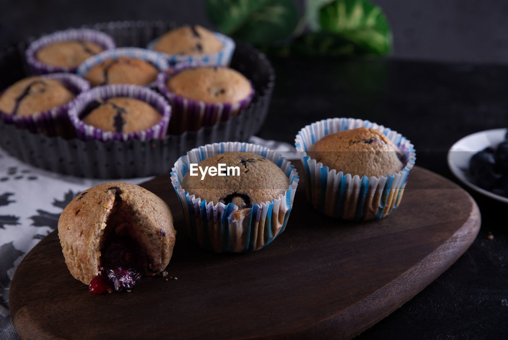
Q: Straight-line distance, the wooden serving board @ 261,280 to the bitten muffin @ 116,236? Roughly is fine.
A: 9 centimeters
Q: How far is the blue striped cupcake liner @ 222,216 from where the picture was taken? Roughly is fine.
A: 39 centimeters
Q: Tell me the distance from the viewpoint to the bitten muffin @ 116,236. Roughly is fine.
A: 39 centimeters
